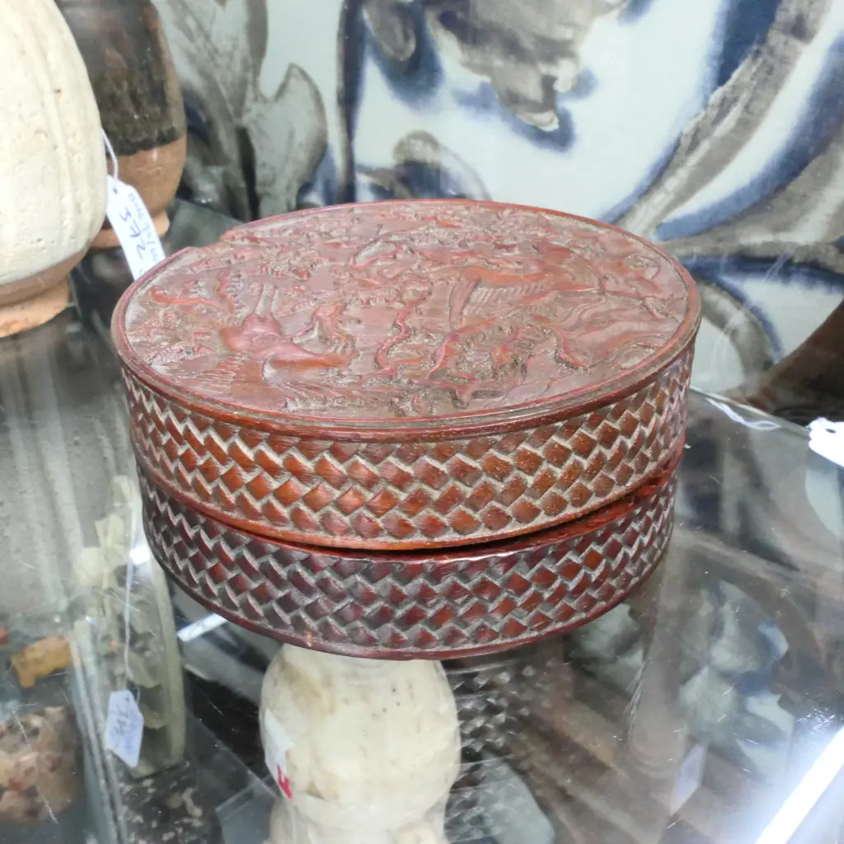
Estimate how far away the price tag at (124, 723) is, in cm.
36.8
